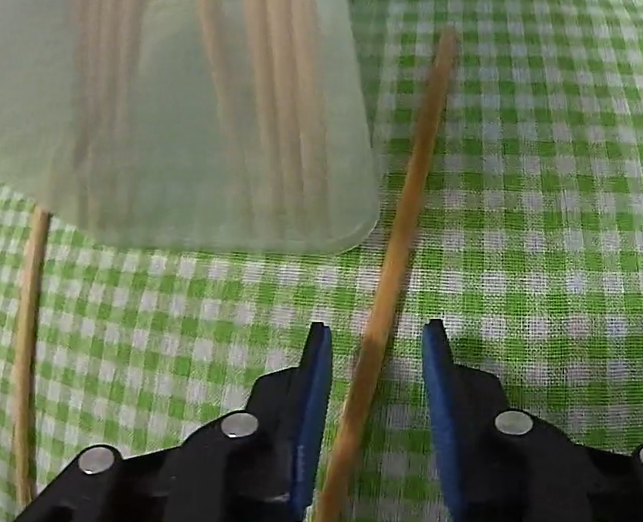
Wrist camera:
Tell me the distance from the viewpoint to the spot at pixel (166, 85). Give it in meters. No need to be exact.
0.08
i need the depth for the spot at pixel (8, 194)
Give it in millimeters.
218
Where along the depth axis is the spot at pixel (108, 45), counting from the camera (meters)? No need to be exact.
0.07
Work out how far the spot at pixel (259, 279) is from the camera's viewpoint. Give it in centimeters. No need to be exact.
16
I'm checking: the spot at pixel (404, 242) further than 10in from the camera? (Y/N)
N
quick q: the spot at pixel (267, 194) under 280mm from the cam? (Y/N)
Y
